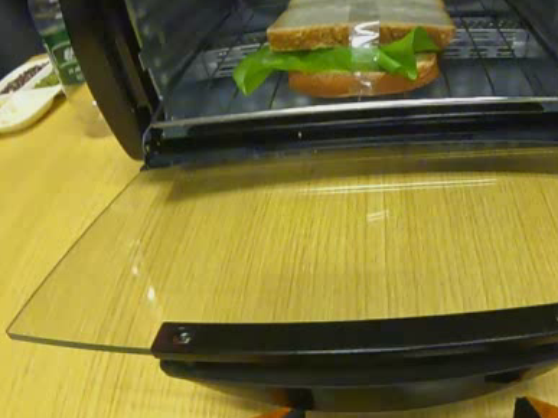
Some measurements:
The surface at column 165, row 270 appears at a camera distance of 0.24 meters.
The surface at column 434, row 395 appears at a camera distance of 0.13 meters.
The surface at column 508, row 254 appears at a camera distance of 0.20 meters.
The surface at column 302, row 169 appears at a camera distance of 0.28 meters.
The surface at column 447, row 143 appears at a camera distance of 0.24 meters.
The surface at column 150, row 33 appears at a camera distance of 0.25 meters.
